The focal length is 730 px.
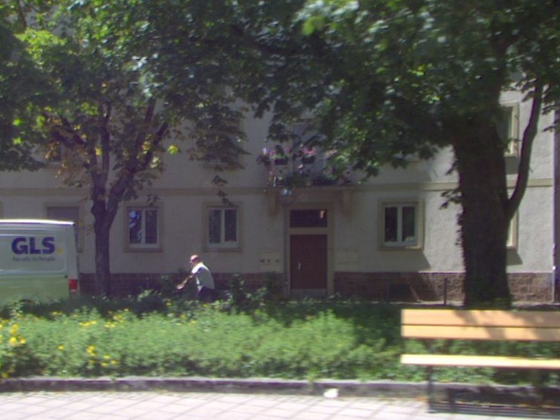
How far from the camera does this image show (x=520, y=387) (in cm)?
713

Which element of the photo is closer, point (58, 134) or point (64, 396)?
point (64, 396)

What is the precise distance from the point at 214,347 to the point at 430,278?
19962 mm

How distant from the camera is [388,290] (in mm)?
22009

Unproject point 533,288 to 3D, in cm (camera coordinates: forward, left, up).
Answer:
(2613, -831, -262)

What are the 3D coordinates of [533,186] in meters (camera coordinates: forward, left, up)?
(26.43, -8.30, 0.67)

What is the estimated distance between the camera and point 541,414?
6639mm

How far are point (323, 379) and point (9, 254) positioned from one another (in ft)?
33.3

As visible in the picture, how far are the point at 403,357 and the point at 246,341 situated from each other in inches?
64.6

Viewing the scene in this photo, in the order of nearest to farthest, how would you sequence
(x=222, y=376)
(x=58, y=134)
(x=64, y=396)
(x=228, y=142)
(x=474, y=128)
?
(x=64, y=396), (x=222, y=376), (x=474, y=128), (x=58, y=134), (x=228, y=142)

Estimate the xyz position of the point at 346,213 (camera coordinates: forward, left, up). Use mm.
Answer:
(26932, -2259, -149)

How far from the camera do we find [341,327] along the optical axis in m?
8.39

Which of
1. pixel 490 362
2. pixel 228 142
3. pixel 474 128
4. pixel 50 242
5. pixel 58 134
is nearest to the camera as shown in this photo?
pixel 490 362

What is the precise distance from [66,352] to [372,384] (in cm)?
324

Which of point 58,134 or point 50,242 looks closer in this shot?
point 50,242

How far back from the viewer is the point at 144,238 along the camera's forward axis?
2708cm

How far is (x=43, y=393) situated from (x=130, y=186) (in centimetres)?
1560

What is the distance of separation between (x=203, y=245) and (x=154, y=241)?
6.30ft

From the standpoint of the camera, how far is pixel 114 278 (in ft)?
87.2

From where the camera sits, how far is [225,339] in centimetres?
825

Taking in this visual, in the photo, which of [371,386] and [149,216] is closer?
[371,386]

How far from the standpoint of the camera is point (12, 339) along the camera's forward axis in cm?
756

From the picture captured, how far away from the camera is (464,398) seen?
7083 millimetres
